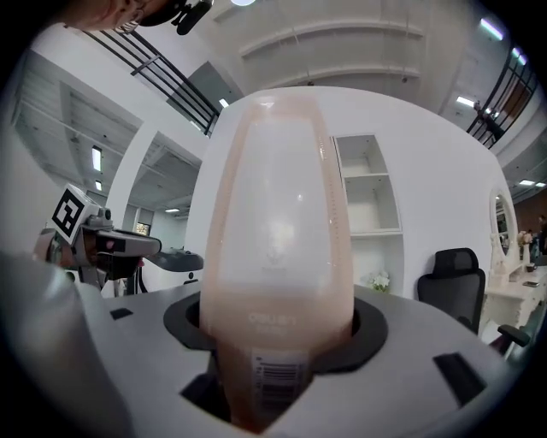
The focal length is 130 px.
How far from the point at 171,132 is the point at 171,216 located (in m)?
5.088

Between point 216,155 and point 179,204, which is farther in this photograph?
point 179,204

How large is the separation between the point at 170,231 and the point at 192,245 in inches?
195.61

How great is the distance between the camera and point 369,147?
69.3 centimetres

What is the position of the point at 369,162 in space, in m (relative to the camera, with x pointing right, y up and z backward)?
(0.677, 0.395, -0.766)

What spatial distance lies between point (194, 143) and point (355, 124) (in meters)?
1.956

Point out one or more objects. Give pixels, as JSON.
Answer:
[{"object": "box", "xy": [278, 249]}]

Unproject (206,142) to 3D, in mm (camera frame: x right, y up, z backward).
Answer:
(-1051, 1145, -1684)

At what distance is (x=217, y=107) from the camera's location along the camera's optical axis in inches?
78.99

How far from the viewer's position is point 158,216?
4.541 meters

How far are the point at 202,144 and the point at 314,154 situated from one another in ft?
7.118

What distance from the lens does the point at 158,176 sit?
2.098m

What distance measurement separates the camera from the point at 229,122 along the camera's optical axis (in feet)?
5.406

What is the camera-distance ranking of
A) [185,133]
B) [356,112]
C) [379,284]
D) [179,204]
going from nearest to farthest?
[379,284], [356,112], [185,133], [179,204]

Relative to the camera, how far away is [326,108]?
1051 mm

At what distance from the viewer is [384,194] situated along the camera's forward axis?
0.613 m

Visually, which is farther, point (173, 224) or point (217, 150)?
point (173, 224)

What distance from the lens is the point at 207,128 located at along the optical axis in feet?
6.019
